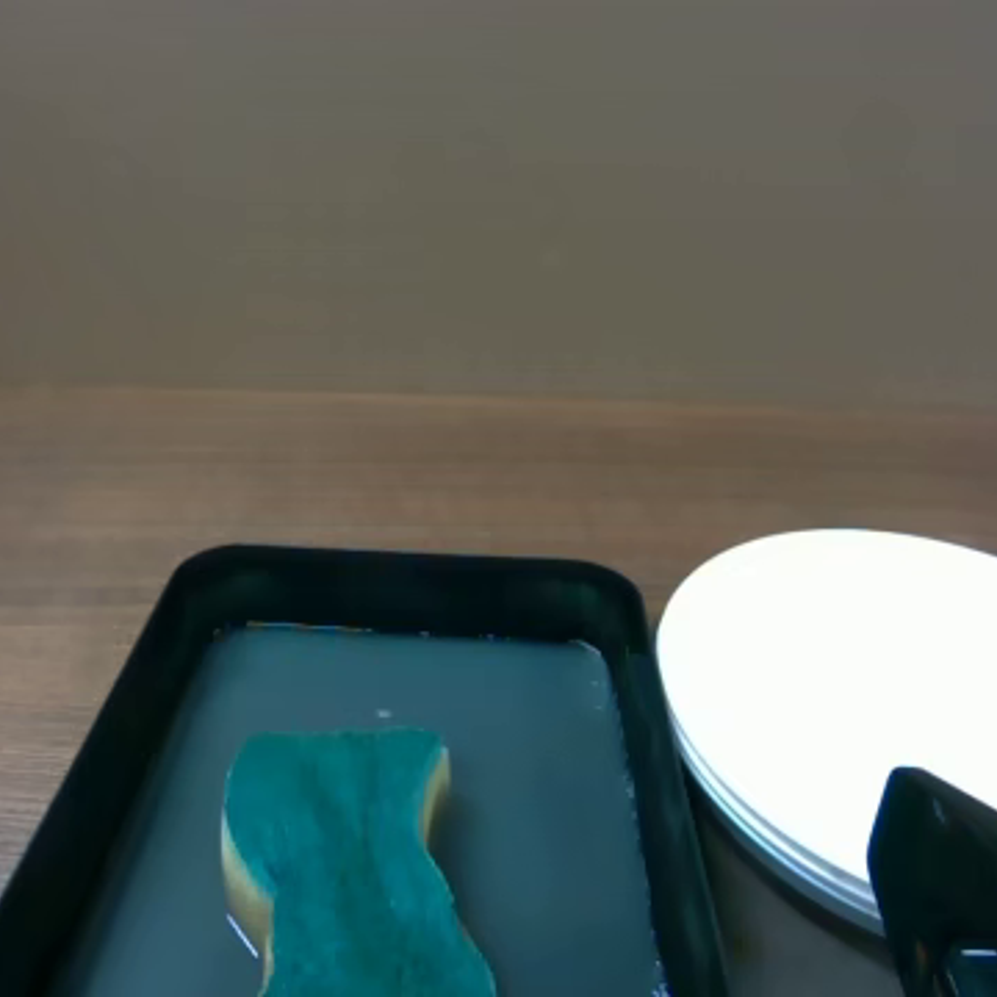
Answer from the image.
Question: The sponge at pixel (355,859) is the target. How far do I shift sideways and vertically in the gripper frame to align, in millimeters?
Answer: Left 19 millimeters, down 129 millimeters.

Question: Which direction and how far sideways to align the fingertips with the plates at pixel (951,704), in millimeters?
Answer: Right 195 millimeters.

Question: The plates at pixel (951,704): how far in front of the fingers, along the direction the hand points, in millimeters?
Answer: 193 millimeters.

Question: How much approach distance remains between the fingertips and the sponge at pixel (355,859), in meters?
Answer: 0.111 meters.

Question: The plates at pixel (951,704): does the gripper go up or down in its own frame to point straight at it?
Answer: Down.

